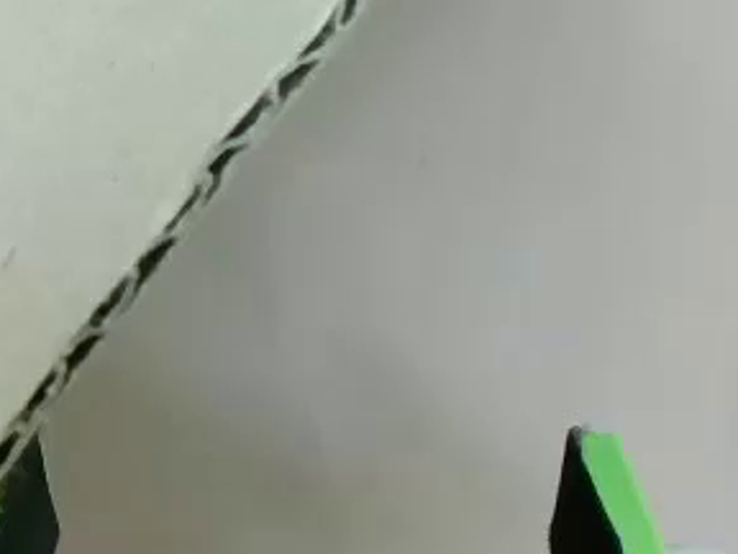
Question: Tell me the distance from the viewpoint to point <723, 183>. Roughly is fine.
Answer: roughly 285 millimetres

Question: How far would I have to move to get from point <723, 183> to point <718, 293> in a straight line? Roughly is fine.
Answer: roughly 35 millimetres

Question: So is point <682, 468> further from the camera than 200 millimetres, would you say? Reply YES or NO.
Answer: YES

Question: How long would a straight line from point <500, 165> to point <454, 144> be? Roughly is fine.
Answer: roughly 15 millimetres

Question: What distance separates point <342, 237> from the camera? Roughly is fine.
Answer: roughly 256 millimetres

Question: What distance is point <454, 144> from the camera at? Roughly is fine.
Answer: roughly 265 millimetres

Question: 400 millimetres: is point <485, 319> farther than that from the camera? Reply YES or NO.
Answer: NO

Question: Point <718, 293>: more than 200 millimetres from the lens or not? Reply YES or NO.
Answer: YES

